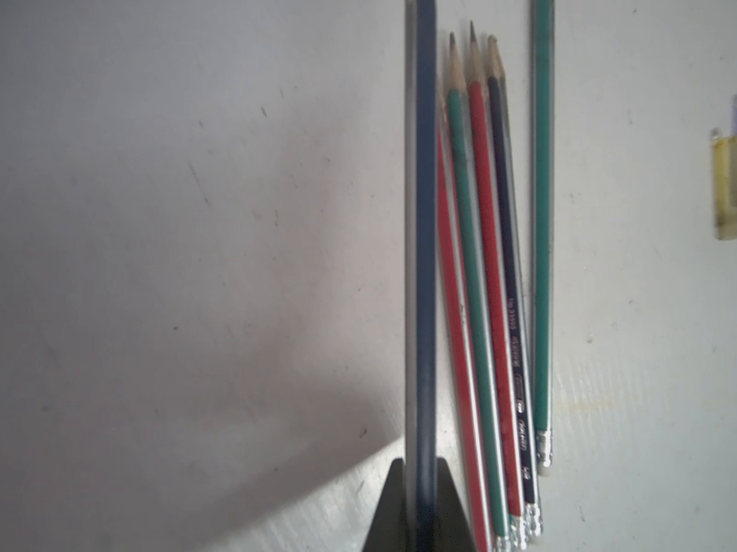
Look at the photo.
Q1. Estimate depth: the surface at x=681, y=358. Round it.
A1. The surface at x=681, y=358 lies at roughly 15 cm from the camera.

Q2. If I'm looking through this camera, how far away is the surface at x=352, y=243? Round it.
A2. The surface at x=352, y=243 appears at a camera distance of 10 cm.

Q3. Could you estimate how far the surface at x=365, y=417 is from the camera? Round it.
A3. The camera is separated from the surface at x=365, y=417 by 10 cm.

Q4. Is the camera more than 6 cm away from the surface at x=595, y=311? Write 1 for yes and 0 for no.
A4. 1

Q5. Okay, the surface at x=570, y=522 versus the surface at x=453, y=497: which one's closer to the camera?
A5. Between the surface at x=570, y=522 and the surface at x=453, y=497, the one more in the foreground is the surface at x=453, y=497.

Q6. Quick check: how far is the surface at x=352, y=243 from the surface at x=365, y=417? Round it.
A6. In the real scene, the surface at x=352, y=243 and the surface at x=365, y=417 are separated by 6 cm, point to point.

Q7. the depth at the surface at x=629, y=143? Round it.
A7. The surface at x=629, y=143 sits 13 cm from the camera.

